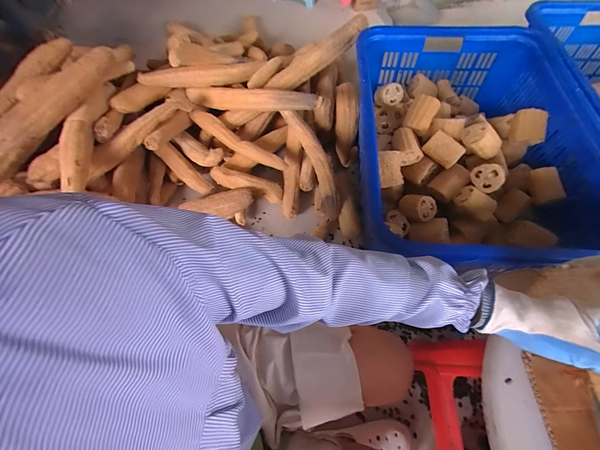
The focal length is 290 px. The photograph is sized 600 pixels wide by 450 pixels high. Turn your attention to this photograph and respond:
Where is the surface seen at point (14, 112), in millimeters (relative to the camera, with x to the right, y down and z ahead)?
(-794, -314, 807)

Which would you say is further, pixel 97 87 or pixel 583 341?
pixel 97 87

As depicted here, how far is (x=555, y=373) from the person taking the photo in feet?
1.116

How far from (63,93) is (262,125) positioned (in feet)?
1.956

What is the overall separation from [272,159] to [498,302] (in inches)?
31.71

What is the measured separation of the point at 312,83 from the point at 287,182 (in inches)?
17.49

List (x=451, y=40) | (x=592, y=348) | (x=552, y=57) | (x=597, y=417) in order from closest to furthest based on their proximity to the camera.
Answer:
(x=592, y=348), (x=597, y=417), (x=552, y=57), (x=451, y=40)

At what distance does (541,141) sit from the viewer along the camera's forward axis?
2.728 feet

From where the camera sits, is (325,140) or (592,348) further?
(325,140)

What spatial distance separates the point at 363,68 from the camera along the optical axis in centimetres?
84.0

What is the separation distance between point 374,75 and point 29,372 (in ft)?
3.842

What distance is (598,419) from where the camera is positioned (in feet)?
1.035

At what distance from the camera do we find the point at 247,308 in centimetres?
27.8

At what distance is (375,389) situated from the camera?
392 millimetres

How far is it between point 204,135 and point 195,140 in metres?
0.041

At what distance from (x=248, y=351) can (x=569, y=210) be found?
0.843m

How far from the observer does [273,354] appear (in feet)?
1.374

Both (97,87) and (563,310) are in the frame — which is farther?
(97,87)

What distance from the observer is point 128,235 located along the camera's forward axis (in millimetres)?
183

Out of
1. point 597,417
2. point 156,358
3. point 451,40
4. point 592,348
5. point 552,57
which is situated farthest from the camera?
point 451,40

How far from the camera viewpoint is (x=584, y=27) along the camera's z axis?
3.442 feet

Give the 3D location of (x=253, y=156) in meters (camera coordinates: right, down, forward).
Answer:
(-0.160, -0.238, 1.002)

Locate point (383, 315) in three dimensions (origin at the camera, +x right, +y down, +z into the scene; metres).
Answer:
(0.094, 0.103, 0.327)
